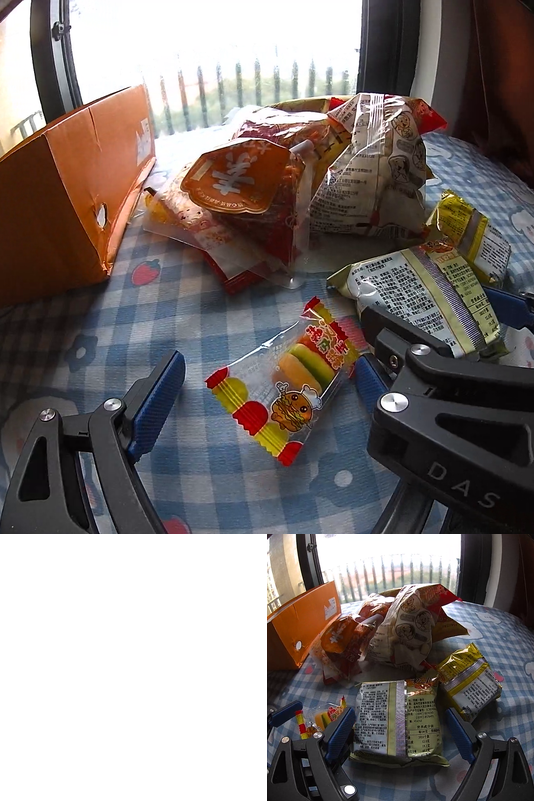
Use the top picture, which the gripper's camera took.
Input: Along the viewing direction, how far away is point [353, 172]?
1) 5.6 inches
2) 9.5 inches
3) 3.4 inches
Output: 1
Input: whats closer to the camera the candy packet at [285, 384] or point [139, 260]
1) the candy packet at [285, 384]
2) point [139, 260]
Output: 1
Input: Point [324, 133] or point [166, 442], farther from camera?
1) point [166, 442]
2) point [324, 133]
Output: 2
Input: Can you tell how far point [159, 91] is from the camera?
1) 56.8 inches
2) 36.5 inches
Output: 1
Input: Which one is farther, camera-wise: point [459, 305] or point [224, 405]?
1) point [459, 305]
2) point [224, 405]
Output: 1
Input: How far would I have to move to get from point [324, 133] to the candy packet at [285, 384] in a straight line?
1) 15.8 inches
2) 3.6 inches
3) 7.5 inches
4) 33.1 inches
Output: 3
